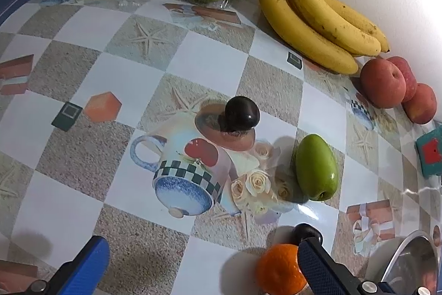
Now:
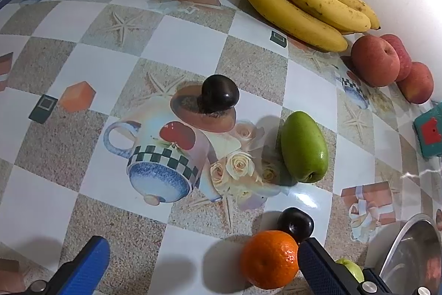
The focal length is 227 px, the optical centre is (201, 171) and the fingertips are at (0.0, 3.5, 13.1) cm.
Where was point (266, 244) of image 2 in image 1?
[282, 256]
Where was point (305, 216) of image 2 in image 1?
[315, 232]
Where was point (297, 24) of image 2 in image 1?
[313, 46]
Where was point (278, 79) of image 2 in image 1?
[294, 101]
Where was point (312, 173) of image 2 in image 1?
[323, 192]
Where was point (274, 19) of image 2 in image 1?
[291, 40]
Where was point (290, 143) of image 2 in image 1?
[304, 164]
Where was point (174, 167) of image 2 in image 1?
[198, 182]
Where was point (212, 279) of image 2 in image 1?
[228, 288]
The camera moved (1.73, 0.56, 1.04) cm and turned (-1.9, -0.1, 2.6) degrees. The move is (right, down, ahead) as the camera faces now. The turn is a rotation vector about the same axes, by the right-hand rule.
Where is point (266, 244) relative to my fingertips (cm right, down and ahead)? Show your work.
In image 1: (282, 256)
Lens distortion: too large to triangulate
Depth ≈ 13.0 cm
Right of the camera ≈ 4.0 cm
Down from the camera ≈ 4.5 cm
From the fingertips = (right, down, depth) − fingertips = (4.0, 4.5, 13.0) − (0.0, 3.5, 13.1) = (4.0, 1.0, -0.1) cm
Between the fingers? maybe
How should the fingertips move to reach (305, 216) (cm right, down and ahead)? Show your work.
In image 1: (315, 232)
Lens distortion: too large to triangulate
Depth ≈ 14.5 cm
Right of the camera ≈ 7.3 cm
Down from the camera ≈ 3.2 cm
From the fingertips = (right, down, depth) − fingertips = (7.3, 3.2, 14.5) − (0.0, 3.5, 13.1) = (7.3, -0.3, 1.4) cm
Between the fingers? no
